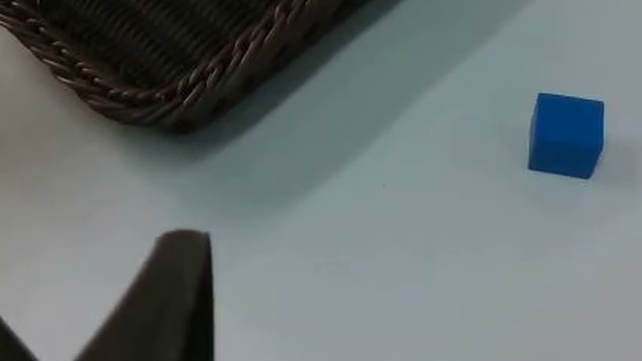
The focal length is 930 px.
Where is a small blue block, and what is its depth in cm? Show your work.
Pixel: (566, 124)
Endpoints: (562, 173), (572, 96)
Size in the image = √((572 - 562)² + (173 - 96)²) = 78 px
Physical size ≈ 3.7 cm
Depth = focal length · physical size / size in the image = 930 · 3.7 / 78 = 44.1 cm
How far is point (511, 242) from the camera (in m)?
0.422
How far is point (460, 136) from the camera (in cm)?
46.3
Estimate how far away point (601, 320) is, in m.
0.396
